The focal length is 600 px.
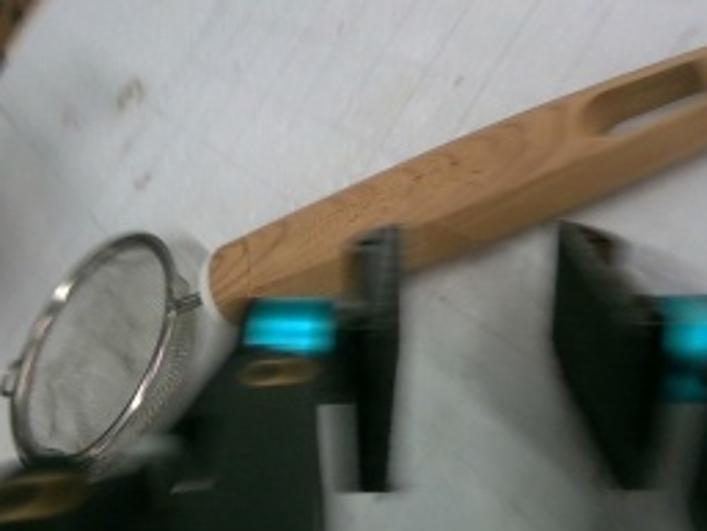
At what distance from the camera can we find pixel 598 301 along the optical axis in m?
0.071

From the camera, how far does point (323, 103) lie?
0.176m

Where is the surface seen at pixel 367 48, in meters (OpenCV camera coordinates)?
(0.004, -0.063, 0.172)

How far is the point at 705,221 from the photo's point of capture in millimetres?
96

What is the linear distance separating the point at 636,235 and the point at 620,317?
44 millimetres

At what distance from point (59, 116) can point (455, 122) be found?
0.235 m

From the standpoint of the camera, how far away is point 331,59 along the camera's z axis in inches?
7.11

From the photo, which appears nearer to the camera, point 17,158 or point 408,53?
point 408,53

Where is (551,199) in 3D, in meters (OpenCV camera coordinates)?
(0.037, -0.012, 0.107)

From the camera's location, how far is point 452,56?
0.149 meters

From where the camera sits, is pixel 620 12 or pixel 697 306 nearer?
pixel 697 306

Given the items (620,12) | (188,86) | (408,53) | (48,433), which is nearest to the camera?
(620,12)

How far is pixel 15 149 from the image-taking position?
324 mm

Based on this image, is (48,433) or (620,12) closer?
(620,12)

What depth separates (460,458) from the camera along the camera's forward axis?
11.1 centimetres

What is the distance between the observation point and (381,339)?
0.252 feet

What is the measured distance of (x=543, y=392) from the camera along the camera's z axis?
0.105 meters

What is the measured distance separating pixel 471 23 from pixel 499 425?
3.93 inches

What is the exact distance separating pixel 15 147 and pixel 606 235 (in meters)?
0.319

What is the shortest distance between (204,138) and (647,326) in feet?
0.574

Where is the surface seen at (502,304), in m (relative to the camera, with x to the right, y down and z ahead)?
(0.030, 0.008, 0.116)

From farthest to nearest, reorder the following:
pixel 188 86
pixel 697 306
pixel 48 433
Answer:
pixel 188 86, pixel 48 433, pixel 697 306

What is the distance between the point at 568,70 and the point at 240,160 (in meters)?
0.105
